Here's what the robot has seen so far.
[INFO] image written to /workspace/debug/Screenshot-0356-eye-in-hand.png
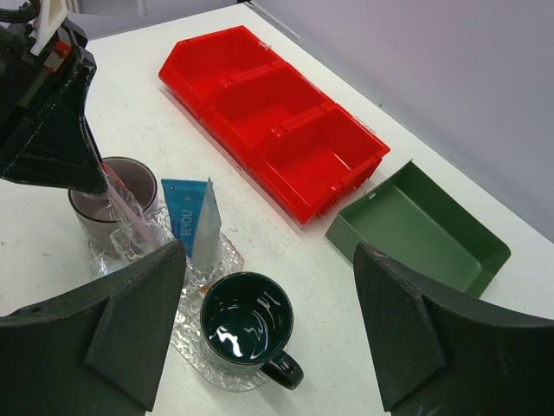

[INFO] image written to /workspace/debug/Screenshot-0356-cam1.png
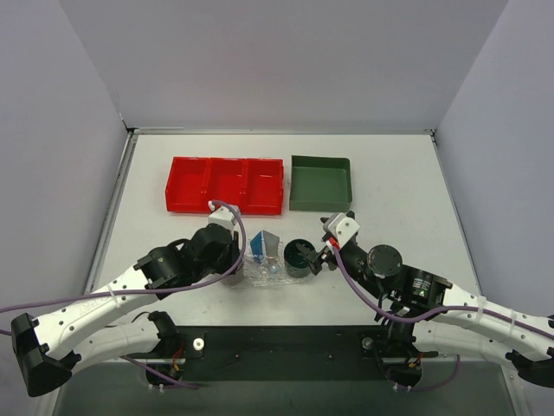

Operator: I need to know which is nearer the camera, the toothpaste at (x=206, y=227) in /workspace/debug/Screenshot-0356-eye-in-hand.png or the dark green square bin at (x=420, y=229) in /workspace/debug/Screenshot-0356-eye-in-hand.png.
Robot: The toothpaste
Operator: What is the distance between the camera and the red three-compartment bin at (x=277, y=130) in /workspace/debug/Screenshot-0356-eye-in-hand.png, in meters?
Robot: About 0.486 m
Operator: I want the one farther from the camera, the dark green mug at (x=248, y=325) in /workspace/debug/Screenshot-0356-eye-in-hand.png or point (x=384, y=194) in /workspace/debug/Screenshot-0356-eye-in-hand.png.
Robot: Point (x=384, y=194) in /workspace/debug/Screenshot-0356-eye-in-hand.png
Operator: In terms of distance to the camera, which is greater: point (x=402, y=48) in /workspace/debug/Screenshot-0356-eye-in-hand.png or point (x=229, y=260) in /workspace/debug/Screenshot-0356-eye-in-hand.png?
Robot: Point (x=402, y=48) in /workspace/debug/Screenshot-0356-eye-in-hand.png
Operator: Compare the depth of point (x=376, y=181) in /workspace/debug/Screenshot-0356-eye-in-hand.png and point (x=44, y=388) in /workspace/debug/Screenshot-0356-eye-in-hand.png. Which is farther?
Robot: Point (x=376, y=181) in /workspace/debug/Screenshot-0356-eye-in-hand.png
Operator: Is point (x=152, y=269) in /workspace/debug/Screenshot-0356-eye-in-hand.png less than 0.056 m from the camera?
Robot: Nope
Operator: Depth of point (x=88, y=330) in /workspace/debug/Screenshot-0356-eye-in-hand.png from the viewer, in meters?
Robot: About 0.071 m
